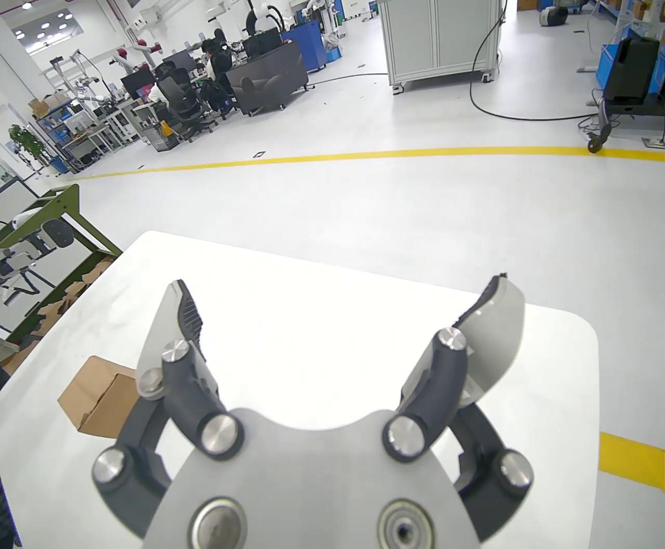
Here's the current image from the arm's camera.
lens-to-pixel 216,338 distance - 40.8 centimeters
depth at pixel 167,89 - 274.3 centimeters
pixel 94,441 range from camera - 35.5 centimeters
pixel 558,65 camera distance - 201.3 centimeters
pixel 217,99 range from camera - 319.1 centimeters
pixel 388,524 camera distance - 4.3 centimeters
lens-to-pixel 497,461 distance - 6.3 centimeters
